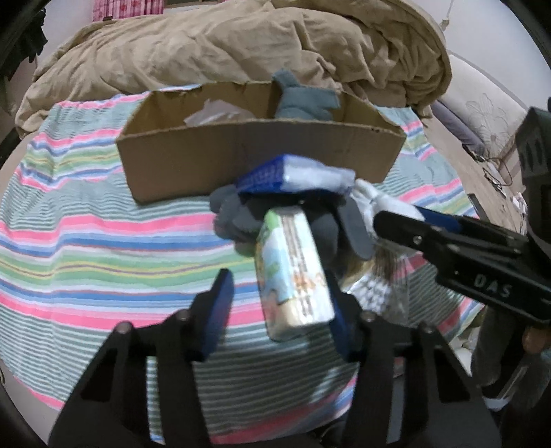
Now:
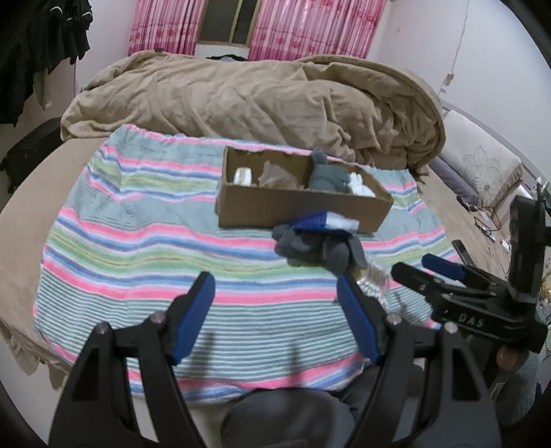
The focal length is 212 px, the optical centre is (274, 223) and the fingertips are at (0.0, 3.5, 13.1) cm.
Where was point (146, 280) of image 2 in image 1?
[57, 298]
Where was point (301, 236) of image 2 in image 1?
[251, 204]
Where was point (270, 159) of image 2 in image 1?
[213, 95]
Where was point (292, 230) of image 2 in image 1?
[236, 195]
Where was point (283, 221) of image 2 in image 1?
[227, 181]
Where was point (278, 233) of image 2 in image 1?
[216, 203]
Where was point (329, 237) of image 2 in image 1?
[302, 203]
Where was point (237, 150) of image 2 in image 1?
[168, 92]
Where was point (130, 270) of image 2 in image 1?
[51, 282]
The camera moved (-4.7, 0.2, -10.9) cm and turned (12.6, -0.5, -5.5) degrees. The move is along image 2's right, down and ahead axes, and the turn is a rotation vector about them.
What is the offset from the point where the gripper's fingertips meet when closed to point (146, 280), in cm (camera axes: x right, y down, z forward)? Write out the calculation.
In image 1: (57, 298)
Lens distortion: too large to triangulate
Estimated depth ≈ 19.1 cm
Right of the camera ≈ -13.7 cm
Down from the camera ≈ 6.2 cm
From the fingertips = (right, down, depth) - fingertips = (-13.7, 6.2, 19.1) - (0.0, 3.5, 13.1) = (-13.7, 2.7, 6.0) cm
Between the fingers? no
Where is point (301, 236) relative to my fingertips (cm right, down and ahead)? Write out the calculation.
In image 1: (251, 204)
Lens distortion: small
Without the rotation = (251, 204) rotated by (-12.6, 0.5, 5.5) degrees = (252, 249)
Shift in x = 252 - 301 = -49 px
Pixels from centre = 252 - 274 = -22 px
Depth = (focal length * move right - pixels from centre * move ahead) / shift = (212 * (-4.7) - (-22) * (-10.9)) / (-49) = (-996.4 - 239.8) / (-49) = -1236.2 / (-49) = 25.2 cm
Right of the camera = (x - centre x) * depth / focal length = (301 - 274) * 25.2 / 212 = 3.2 cm
Down from the camera = (y - centre y) * depth / focal length = (236 - 223) * 25.2 / 212 = 1.5 cm
From the fingertips = (right, down, depth) - fingertips = (3.2, 1.5, 25.2) - (0.0, 3.5, 13.1) = (3.2, -2.0, 12.1) cm
Between the fingers? no
